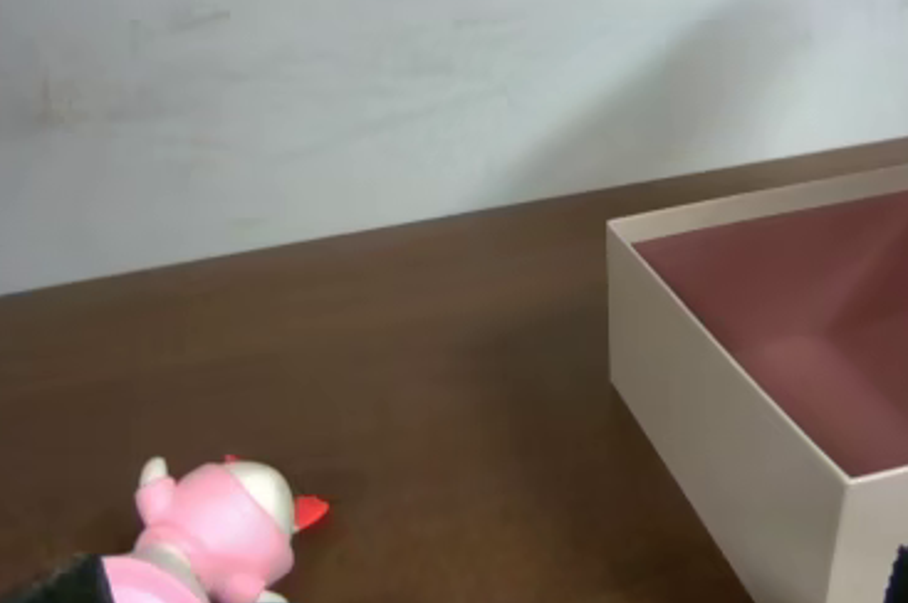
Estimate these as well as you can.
> If the pink toy were pushed sideways toward the image's middle, would it go right or left?
[A] right
[B] left
A
> To grab the pink toy, should the gripper head left or right in the camera's view?
[A] right
[B] left
B
